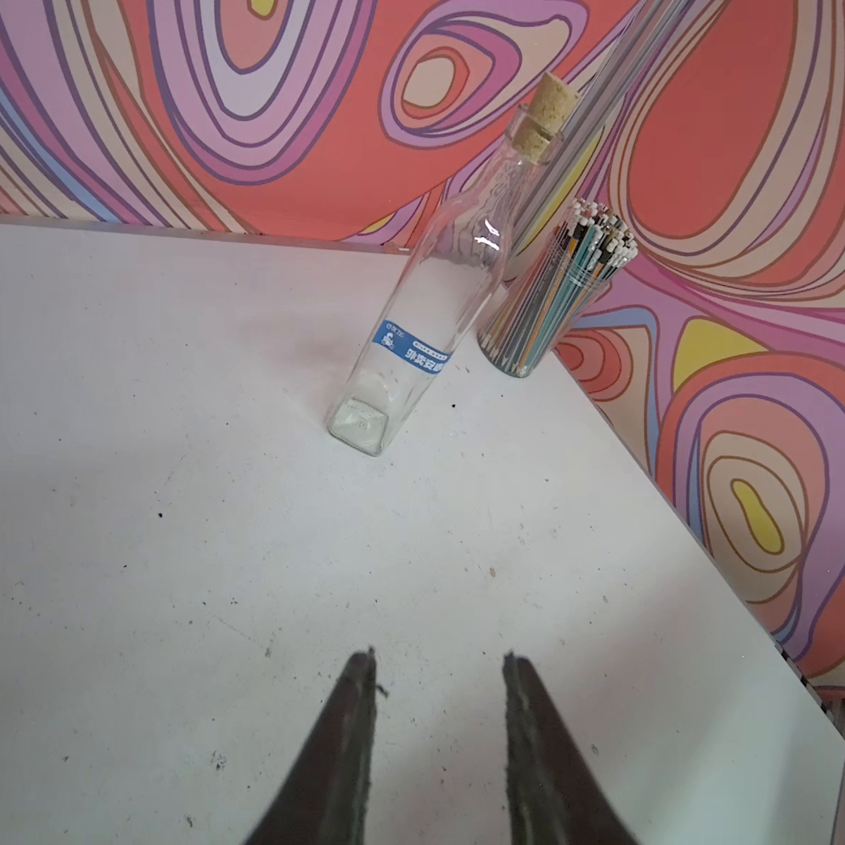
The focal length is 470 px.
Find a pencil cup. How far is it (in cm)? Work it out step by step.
Pixel: (550, 294)
Endpoints: (489, 360), (583, 257)
Apparent size = sqrt((583 - 489)^2 + (360 - 257)^2) = 139 px
Real size ≈ 15.2 cm
Distance = focal length * real size / apparent size = 470 * 15.2 / 139 = 51.4 cm
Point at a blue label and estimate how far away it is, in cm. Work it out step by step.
Pixel: (395, 339)
Endpoints: (378, 330), (443, 367)
Apparent size = sqrt((443 - 378)^2 + (367 - 330)^2) = 75 px
Real size ≈ 5.0 cm
Distance = focal length * real size / apparent size = 470 * 5.0 / 75 = 31.3 cm
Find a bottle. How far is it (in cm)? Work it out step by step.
Pixel: (460, 256)
Endpoints: (350, 445), (564, 83)
Apparent size = sqrt((564 - 350)^2 + (445 - 83)^2) = 421 px
Real size ≈ 27.3 cm
Distance = focal length * real size / apparent size = 470 * 27.3 / 421 = 30.5 cm
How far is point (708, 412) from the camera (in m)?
0.619
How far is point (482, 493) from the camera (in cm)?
44.2
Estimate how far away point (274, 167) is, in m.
0.486
